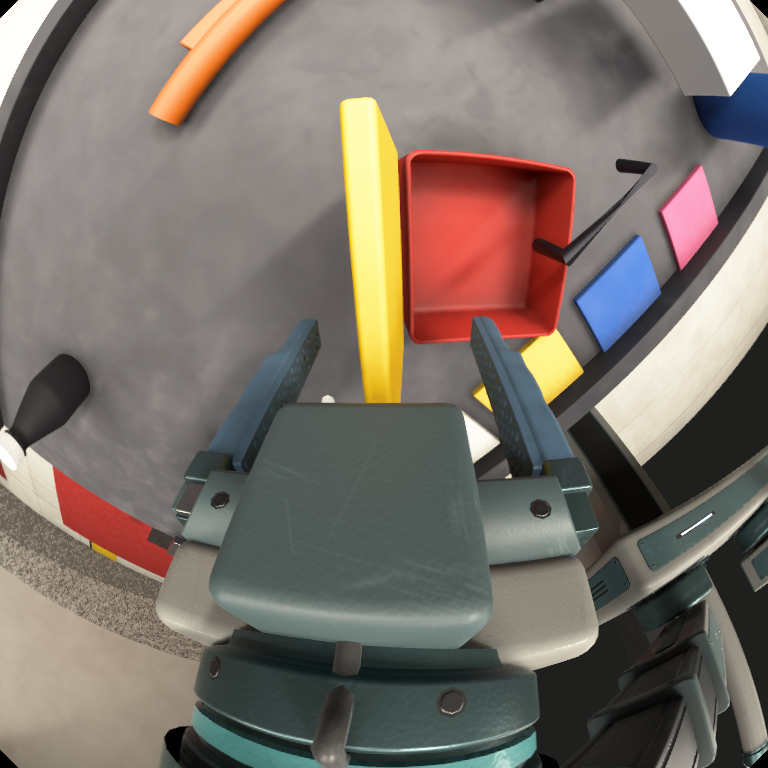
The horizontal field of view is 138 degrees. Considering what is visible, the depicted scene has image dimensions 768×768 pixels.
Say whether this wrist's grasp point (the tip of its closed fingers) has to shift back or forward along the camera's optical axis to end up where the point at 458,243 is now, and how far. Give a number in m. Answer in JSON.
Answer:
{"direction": "forward", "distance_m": 0.046}

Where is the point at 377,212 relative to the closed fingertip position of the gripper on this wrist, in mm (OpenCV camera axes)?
(-7, -9, -105)

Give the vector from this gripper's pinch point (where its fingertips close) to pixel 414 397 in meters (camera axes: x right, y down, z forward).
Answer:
(0.023, 0.040, 0.127)

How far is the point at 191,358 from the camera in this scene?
24.5 centimetres

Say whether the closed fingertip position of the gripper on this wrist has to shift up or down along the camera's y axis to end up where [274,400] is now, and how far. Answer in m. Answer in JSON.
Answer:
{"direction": "down", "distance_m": 0.034}

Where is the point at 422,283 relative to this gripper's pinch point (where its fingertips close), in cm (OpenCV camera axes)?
(2.3, -4.7, 6.2)

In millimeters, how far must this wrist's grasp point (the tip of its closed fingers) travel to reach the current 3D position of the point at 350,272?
82

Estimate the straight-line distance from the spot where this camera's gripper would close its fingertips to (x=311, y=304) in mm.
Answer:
95

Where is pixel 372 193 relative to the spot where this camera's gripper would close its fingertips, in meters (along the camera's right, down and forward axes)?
(-0.008, -0.012, -0.107)

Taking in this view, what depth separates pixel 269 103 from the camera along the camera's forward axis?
14.3cm

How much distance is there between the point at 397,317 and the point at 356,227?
0.202 ft

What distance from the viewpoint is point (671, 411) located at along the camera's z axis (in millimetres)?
1675

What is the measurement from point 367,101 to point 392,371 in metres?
0.07

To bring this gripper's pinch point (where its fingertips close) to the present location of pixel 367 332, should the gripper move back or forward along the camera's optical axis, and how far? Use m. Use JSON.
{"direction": "back", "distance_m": 0.088}

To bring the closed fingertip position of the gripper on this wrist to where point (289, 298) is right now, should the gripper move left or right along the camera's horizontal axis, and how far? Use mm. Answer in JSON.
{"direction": "left", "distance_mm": 77}

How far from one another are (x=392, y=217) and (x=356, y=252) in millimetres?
38

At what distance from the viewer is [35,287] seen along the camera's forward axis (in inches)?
6.76

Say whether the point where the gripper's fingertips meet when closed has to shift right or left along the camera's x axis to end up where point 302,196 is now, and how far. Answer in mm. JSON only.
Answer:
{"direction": "left", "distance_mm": 61}

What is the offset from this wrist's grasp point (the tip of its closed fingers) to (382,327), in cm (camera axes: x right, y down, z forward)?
(-0.6, 1.4, -8.9)

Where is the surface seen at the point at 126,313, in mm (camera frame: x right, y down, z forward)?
(-225, -62, 212)
